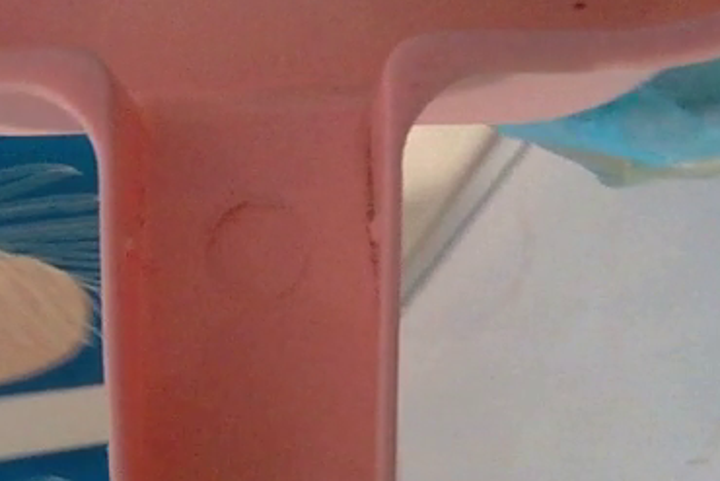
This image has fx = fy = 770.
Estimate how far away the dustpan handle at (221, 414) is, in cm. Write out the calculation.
Real size ≈ 2.4 cm
Endpoints: (115, 414), (394, 414)
Size in pixels = 394 - 115 = 279 px
Depth = focal length · real size / size in pixels = 770 · 2.4 / 279 = 6.6 cm
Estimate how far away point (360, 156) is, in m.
0.069
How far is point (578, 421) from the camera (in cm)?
51.7
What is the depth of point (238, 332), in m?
0.070
